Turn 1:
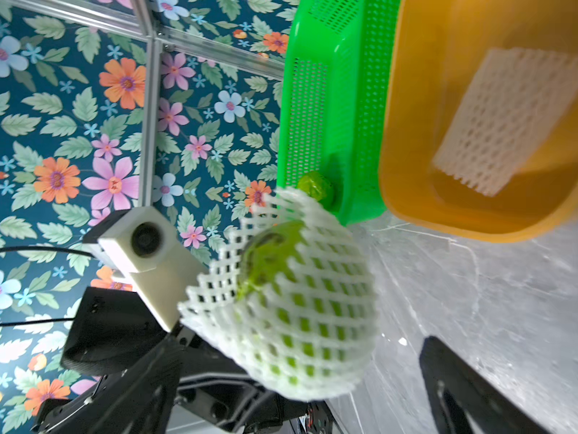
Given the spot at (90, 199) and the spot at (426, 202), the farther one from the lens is the spot at (90, 199).
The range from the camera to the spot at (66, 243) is 0.628 m.
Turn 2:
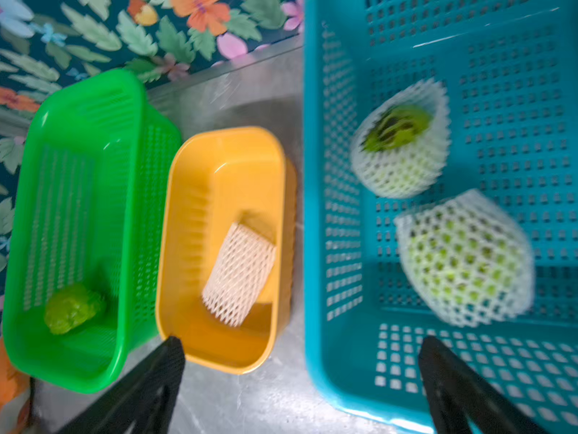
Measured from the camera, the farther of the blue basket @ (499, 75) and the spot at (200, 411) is the spot at (200, 411).
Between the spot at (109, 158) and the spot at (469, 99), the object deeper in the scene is the spot at (109, 158).
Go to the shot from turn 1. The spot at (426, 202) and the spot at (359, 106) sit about 0.121 m from each other.
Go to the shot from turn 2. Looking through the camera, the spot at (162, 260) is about 0.302 m away.
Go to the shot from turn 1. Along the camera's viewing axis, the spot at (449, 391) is 0.076 m out.
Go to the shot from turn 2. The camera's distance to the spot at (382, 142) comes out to 0.202 m.
